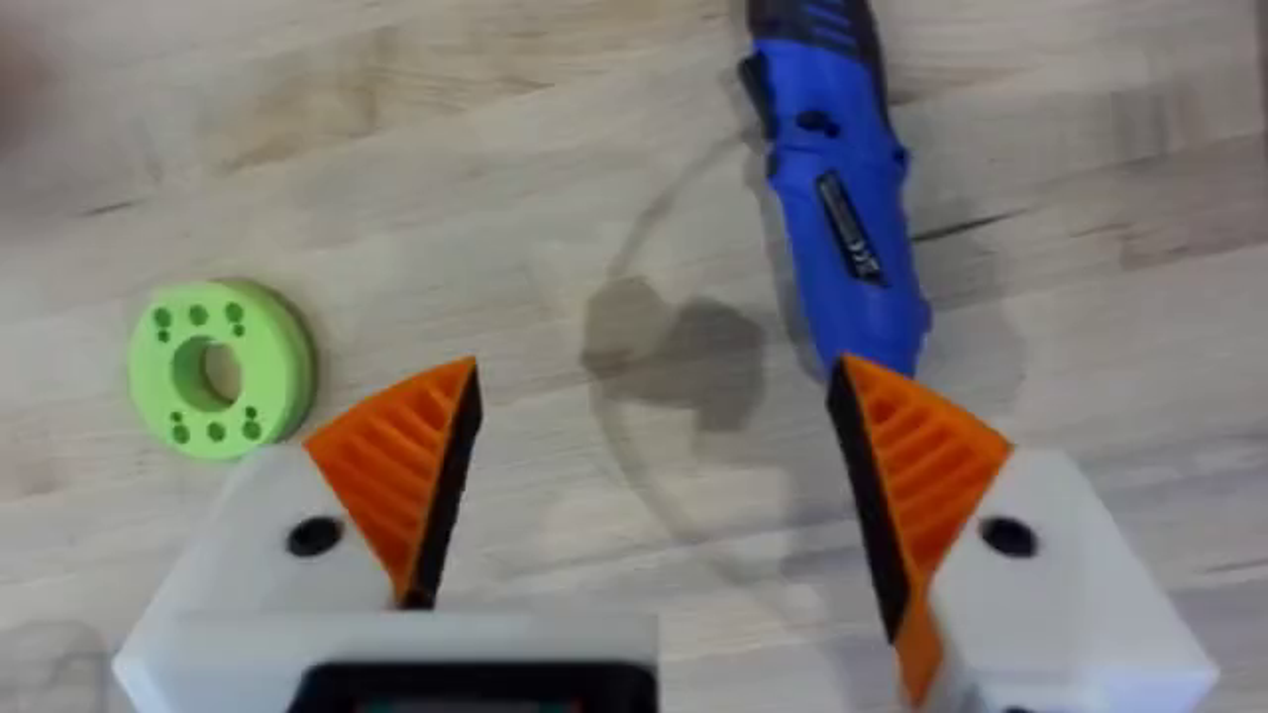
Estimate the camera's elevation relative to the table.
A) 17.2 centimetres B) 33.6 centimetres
B
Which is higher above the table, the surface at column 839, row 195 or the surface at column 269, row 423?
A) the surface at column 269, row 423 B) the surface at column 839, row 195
B
